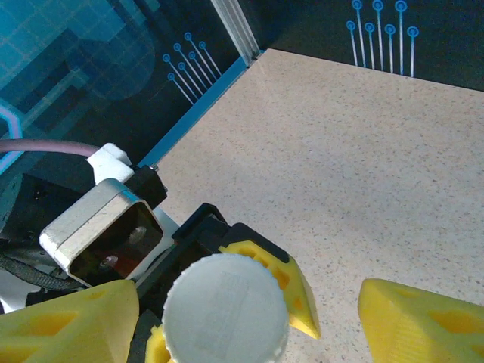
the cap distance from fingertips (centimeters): 1
